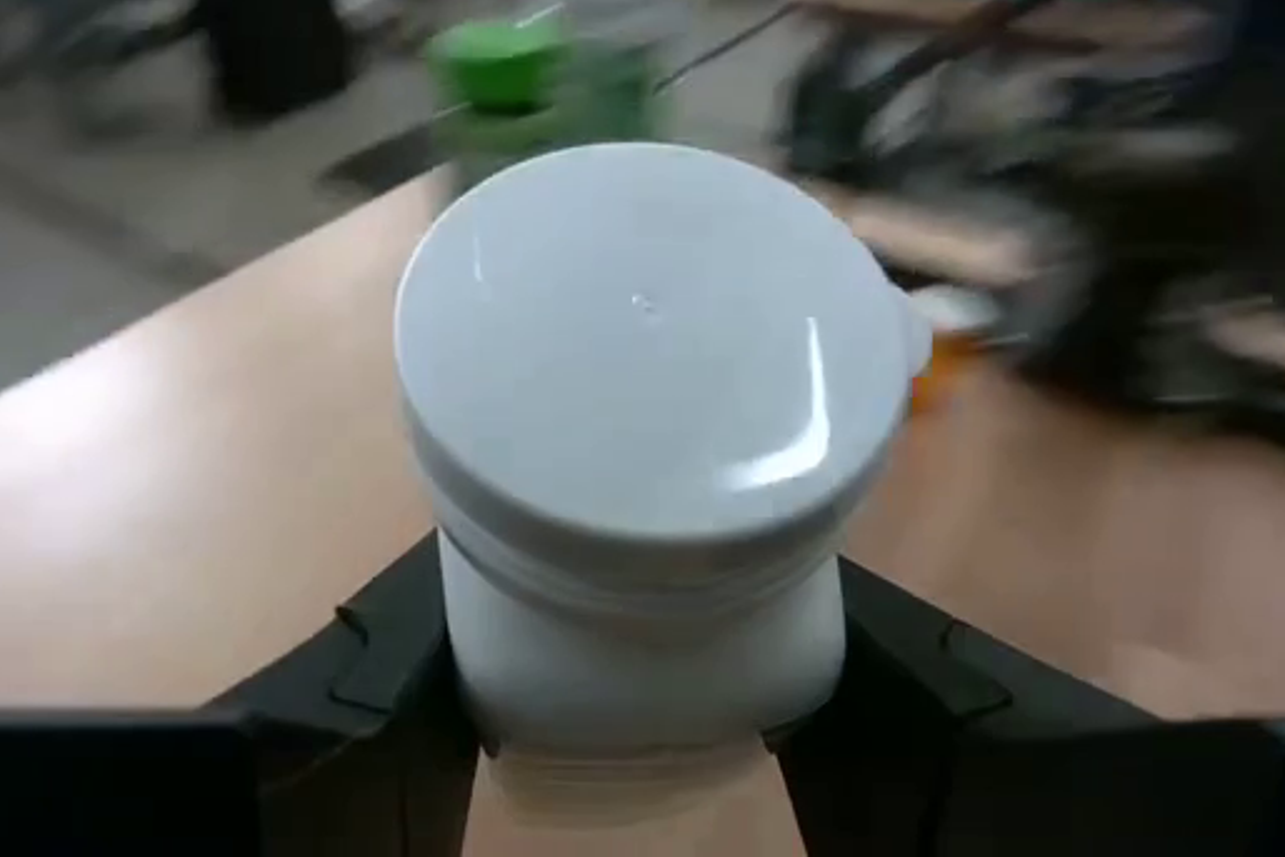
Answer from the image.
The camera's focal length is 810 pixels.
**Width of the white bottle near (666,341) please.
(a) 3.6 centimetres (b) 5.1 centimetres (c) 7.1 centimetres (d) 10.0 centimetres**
a

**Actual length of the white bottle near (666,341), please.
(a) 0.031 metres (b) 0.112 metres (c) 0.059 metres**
c

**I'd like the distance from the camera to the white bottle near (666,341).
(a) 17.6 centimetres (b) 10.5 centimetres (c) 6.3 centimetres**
c

